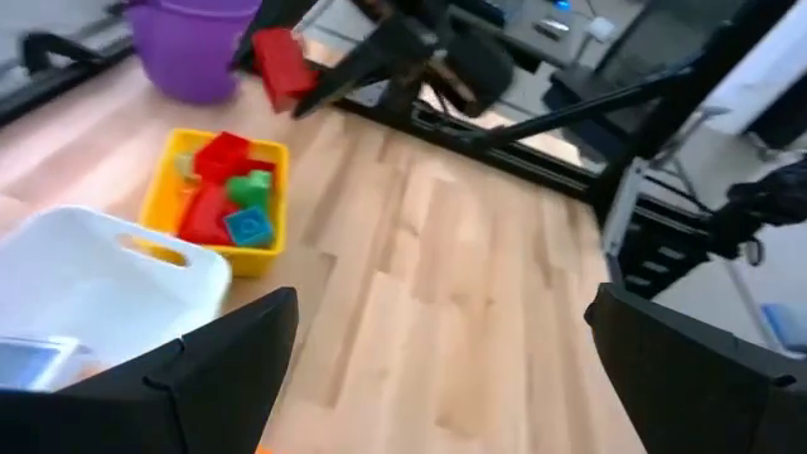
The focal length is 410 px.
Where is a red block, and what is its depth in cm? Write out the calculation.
Position in the image: (290, 77)
Edge pixels: (267, 29), (297, 97)
Size in the image = √((297 - 267)² + (97 - 29)²) = 74 px
Real size ≈ 3.7 cm
Depth = focal length × real size / size in the image = 410 × 3.7 / 74 = 20.5 cm
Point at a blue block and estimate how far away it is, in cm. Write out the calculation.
Position in the image: (250, 231)
Edge pixels: (231, 236), (268, 221)
Size in the image = √((268 - 231)² + (236 - 221)²) = 40 px
Real size ≈ 3.4 cm
Depth = focal length × real size / size in the image = 410 × 3.4 / 40 = 34.9 cm
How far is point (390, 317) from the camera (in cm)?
41.3
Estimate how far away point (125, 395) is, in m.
0.055
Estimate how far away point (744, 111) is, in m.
3.678
